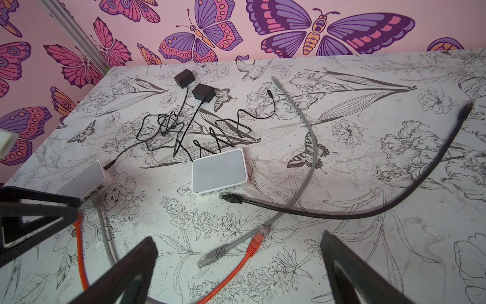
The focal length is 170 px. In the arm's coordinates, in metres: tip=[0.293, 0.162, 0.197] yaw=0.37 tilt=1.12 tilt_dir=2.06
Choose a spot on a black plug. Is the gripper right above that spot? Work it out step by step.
Black plug: pixel (231, 197)
Spot straight below the gripper: (266, 268)
Offset right in the picture ~ -0.050 m
Offset up in the picture ~ 0.095 m
Picture right, in the arm's axes = (cos(yaw), sin(yaw)) = (cos(0.37), sin(0.37)) = (0.932, 0.362)
Picture up, in the arm's axes = (-sin(yaw), cos(yaw)) = (-0.362, 0.932)
Move = offset right * picture right + offset up * picture up = -0.050 * (0.932, 0.362) + 0.095 * (-0.362, 0.932) = (-0.081, 0.070) m
Goal = tip + move = (0.293, 0.162) + (-0.081, 0.070) = (0.212, 0.232) m
Distance to move = sqrt((-0.081)**2 + 0.070**2) = 0.107 m
Lined up (within 0.02 m)? 0.107 >= 0.02, so no
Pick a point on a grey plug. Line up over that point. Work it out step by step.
Grey plug: pixel (211, 256)
Spot straight below the gripper: (266, 268)
Offset right in the picture ~ -0.082 m
Offset up in the picture ~ 0.016 m
Picture right, in the arm's axes = (cos(yaw), sin(yaw)) = (cos(0.37), sin(0.37)) = (0.932, 0.362)
Picture up, in the arm's axes = (-sin(yaw), cos(yaw)) = (-0.362, 0.932)
Move = offset right * picture right + offset up * picture up = -0.082 * (0.932, 0.362) + 0.016 * (-0.362, 0.932) = (-0.082, -0.015) m
Goal = tip + move = (0.293, 0.162) + (-0.082, -0.015) = (0.211, 0.147) m
Distance to move = sqrt((-0.082)**2 + (-0.015)**2) = 0.083 m
Lined up already (within 0.02 m)? 0.083 >= 0.02, so no
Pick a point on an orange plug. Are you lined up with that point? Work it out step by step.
Orange plug: pixel (254, 243)
Spot straight below the gripper: (266, 268)
Offset right in the picture ~ -0.014 m
Offset up in the picture ~ 0.027 m
Picture right, in the arm's axes = (cos(yaw), sin(yaw)) = (cos(0.37), sin(0.37)) = (0.932, 0.362)
Picture up, in the arm's axes = (-sin(yaw), cos(yaw)) = (-0.362, 0.932)
Move = offset right * picture right + offset up * picture up = -0.014 * (0.932, 0.362) + 0.027 * (-0.362, 0.932) = (-0.023, 0.020) m
Goal = tip + move = (0.293, 0.162) + (-0.023, 0.020) = (0.270, 0.182) m
Distance to move = sqrt((-0.023)**2 + 0.020**2) = 0.030 m
Lined up (within 0.02 m)? 0.030 >= 0.02, so no
